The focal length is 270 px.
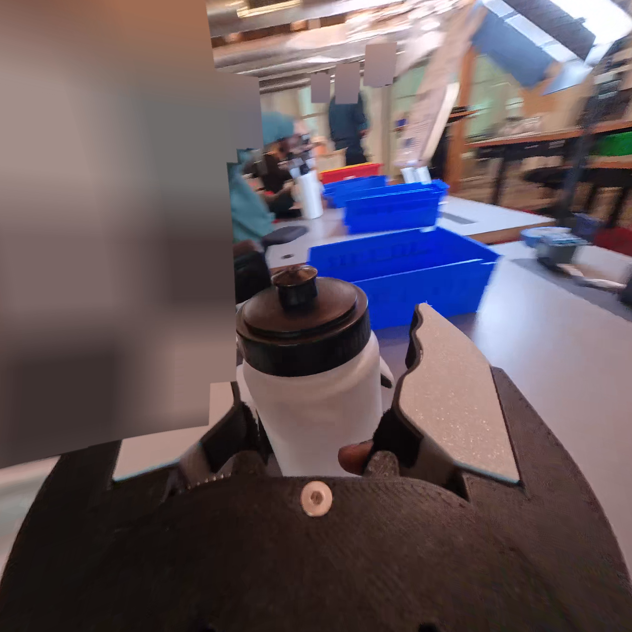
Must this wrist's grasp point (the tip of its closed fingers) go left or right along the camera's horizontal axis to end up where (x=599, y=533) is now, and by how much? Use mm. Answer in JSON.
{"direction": "right", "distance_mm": 54}

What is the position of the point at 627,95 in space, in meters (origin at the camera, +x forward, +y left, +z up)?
(2.199, -2.584, 1.825)

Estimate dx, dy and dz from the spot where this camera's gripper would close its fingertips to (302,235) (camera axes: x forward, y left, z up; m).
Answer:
(0.796, 0.044, 0.276)

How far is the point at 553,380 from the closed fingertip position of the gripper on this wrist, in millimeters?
341

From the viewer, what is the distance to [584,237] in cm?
51.4

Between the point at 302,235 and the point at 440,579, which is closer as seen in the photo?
the point at 440,579

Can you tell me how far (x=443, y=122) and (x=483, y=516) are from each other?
1.100 meters

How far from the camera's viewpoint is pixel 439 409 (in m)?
0.072

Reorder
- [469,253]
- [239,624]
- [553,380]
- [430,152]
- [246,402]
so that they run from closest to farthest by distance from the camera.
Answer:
[239,624] → [246,402] → [553,380] → [469,253] → [430,152]

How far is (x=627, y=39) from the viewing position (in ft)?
1.797

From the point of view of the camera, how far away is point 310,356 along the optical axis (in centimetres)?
10.6

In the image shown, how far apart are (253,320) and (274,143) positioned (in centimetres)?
106.0

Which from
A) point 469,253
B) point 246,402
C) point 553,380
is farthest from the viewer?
point 469,253

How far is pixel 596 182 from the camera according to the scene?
1.622 m

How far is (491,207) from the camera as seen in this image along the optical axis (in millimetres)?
882

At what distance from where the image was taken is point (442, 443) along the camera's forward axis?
6.4cm

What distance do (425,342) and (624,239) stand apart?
7.808ft

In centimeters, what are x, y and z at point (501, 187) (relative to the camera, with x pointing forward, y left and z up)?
(273.1, -191.4, 132.7)

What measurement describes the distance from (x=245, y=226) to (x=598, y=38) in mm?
958

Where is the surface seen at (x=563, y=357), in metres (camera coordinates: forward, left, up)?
(0.340, -0.317, -0.054)

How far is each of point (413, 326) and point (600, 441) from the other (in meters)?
0.293

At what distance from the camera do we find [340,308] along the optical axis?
11.4 centimetres

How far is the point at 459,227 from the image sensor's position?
0.744 meters

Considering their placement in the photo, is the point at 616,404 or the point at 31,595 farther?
the point at 616,404

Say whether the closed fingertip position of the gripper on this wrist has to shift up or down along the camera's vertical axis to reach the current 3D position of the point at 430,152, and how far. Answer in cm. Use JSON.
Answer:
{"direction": "up", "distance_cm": 53.7}

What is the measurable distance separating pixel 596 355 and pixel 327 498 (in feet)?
1.493

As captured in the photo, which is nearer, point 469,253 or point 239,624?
point 239,624
